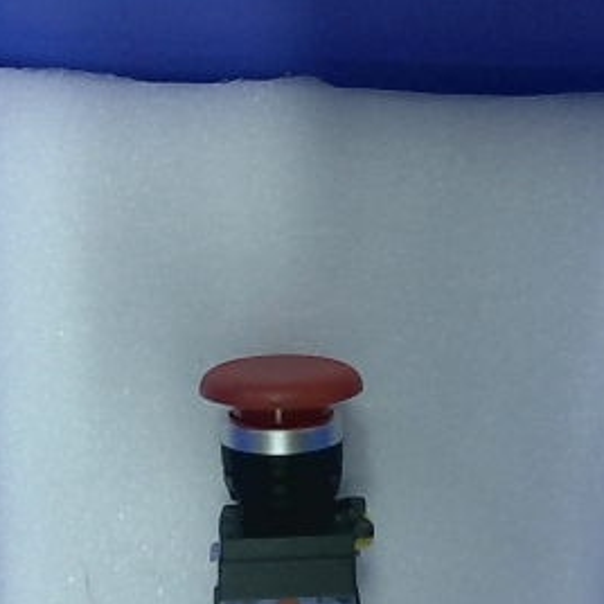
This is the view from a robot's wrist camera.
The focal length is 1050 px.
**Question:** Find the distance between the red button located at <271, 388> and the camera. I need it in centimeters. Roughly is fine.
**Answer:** It's 24cm away.

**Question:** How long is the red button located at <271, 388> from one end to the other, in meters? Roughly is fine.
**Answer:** About 0.04m.

